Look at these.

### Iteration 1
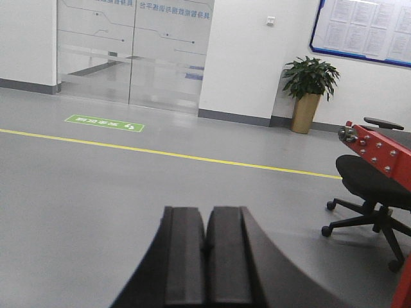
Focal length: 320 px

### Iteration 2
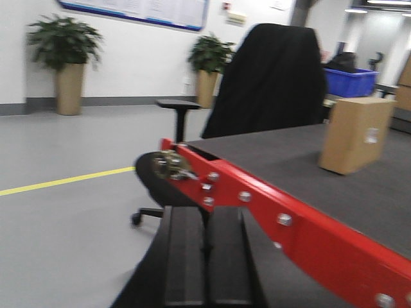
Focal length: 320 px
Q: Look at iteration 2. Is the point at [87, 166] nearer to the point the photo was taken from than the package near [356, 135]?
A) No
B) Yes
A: A
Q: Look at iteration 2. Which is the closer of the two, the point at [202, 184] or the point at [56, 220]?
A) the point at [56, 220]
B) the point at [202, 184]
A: B
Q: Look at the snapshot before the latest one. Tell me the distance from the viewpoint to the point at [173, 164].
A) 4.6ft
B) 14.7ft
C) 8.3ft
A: C
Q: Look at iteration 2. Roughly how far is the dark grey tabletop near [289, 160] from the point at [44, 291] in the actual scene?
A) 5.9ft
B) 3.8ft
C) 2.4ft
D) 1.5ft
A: B
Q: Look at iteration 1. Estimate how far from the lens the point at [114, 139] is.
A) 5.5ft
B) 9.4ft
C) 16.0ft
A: B
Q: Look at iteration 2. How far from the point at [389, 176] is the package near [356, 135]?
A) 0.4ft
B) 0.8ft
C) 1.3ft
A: A
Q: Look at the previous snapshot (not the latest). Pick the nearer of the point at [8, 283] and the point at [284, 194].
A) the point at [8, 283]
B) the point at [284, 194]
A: A
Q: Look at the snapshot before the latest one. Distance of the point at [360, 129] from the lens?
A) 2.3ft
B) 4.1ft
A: B
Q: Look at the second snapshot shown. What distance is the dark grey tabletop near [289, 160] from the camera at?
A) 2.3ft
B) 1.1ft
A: A
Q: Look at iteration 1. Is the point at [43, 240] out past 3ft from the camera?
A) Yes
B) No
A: A
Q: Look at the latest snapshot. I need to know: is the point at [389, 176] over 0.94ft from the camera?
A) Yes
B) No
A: A
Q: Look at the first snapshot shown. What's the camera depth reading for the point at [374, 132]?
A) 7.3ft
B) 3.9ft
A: B
